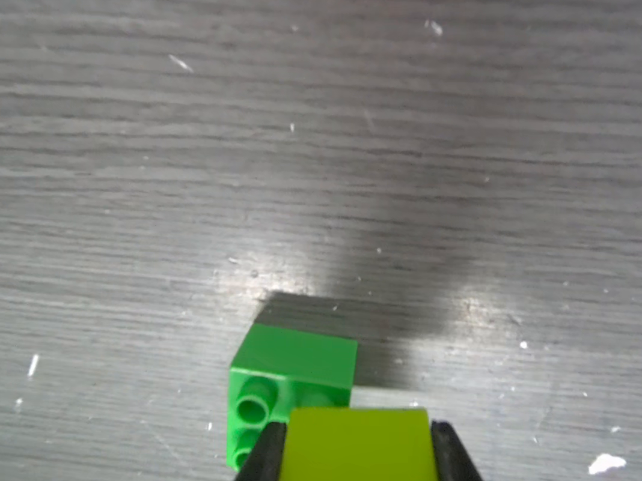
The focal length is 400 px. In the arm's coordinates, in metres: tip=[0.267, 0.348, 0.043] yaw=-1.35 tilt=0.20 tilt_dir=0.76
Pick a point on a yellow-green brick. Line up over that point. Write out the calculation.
Yellow-green brick: at (354, 467)
Where the gripper would land: (372, 442)
Gap right in the picture ≈ -0.002 m
Gap up in the picture ≈ 0.010 m (measured in the arm's xy plane; from this camera angle, the point appears below the landing spot)
Picture right, in the arm's axes = (cos(yaw), sin(yaw)) = (cos(-1.35), sin(-1.35)) = (0.219, -0.976)
Picture up, in the arm's axes = (-sin(yaw), cos(yaw)) = (0.976, 0.219)
Move = gap right × picture right + gap up × picture up = -0.002 × (0.219, -0.976) + 0.010 × (0.976, 0.219) = (0.009, 0.004) m
Target = tip + move = (0.267, 0.348) + (0.009, 0.004) = (0.276, 0.352) m
Length of the move = √(0.009² + 0.004²) = 0.010 m
Lined up to begin with (within 0.02 m)? 0.010 < 0.02, so yes
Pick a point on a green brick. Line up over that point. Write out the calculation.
Green brick: at (291, 379)
Where the gripper would land: (372, 442)
Gap right in the picture ≈ -0.021 m
Gap up in the picture ≈ 0.010 m
Picture right, in the arm's axes = (cos(yaw), sin(yaw)) = (cos(-1.35), sin(-1.35)) = (0.219, -0.976)
Picture up, in the arm's axes = (-sin(yaw), cos(yaw)) = (0.976, 0.219)
Move = gap right × picture right + gap up × picture up = -0.021 × (0.219, -0.976) + 0.010 × (0.976, 0.219) = (0.005, 0.023) m
Target = tip + move = (0.267, 0.348) + (0.005, 0.023) = (0.272, 0.371) m
Length of the move = √(0.005² + 0.023²) = 0.024 m
Lined up to begin with (within 0.02 m)? 0.024 ≥ 0.02, so no
